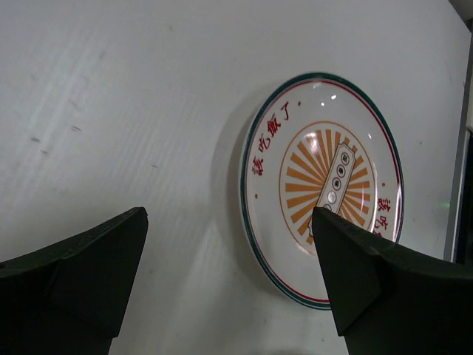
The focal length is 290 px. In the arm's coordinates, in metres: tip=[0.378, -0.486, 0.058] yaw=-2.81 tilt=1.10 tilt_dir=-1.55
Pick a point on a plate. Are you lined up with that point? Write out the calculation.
Plate: at (319, 148)
Where the gripper would land if lowered vertically: (203, 213)
Gap right in the image: about 0.095 m
Gap up in the image: about 0.050 m
Image right, in the arm's axes = (cos(yaw), sin(yaw)) = (cos(-2.81), sin(-2.81)) = (-0.946, -0.326)
Image up, in the arm's axes = (-sin(yaw), cos(yaw)) = (0.326, -0.946)
Move = gap right * image right + gap up * image up = 0.095 * (-0.946, -0.326) + 0.050 * (0.326, -0.946) = (-0.074, -0.078) m
Target = tip + move = (0.378, -0.486) + (-0.074, -0.078) = (0.304, -0.564) m
Distance to move = sqrt((-0.074)^2 + (-0.078)^2) = 0.108 m
Lined up (within 0.02 m)? 0.108 >= 0.02, so no
